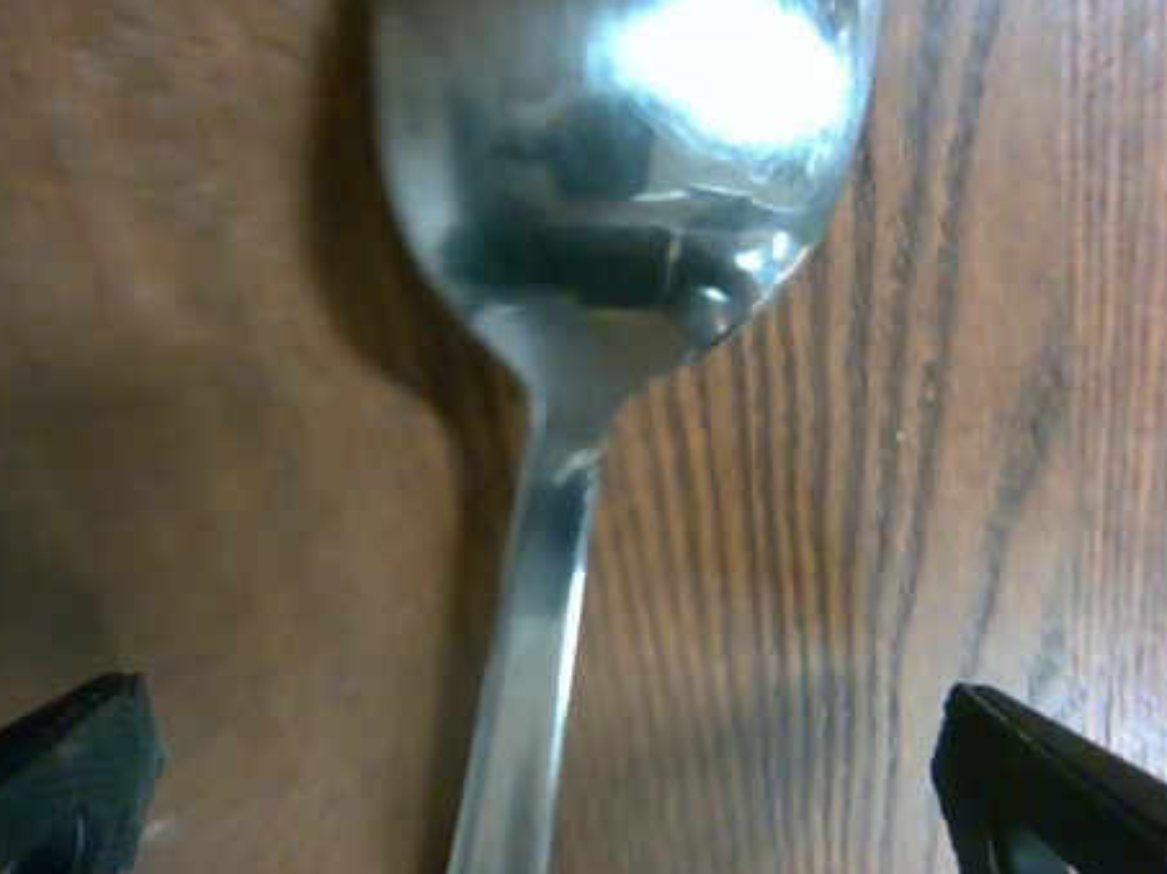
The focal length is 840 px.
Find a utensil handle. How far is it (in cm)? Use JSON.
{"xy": [508, 803], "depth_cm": 10.7}
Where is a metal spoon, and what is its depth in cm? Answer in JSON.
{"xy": [624, 91], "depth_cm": 7.2}
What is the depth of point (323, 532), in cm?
9.9
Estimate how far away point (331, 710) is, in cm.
10.7
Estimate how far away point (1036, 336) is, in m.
0.094
